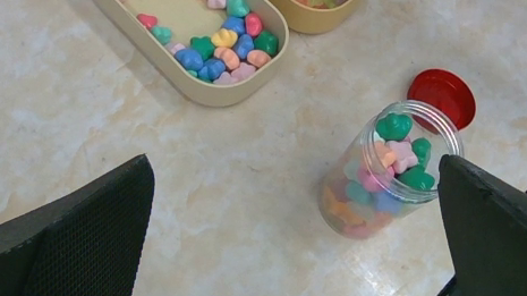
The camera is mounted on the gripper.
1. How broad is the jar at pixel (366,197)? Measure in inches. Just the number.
2.3
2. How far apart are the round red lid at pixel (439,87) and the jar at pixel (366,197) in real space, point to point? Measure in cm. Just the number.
18.4
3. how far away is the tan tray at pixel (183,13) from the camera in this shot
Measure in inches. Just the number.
17.5
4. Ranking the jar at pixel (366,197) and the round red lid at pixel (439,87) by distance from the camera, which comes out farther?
round red lid
